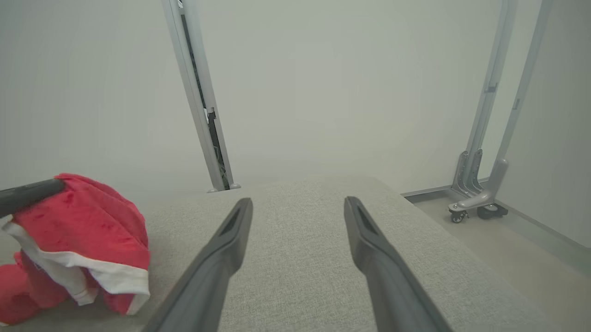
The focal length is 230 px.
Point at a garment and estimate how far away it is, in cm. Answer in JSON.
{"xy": [79, 232], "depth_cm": 18.2}
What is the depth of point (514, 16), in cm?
70.8
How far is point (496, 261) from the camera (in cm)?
71.2
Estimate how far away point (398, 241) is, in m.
0.313
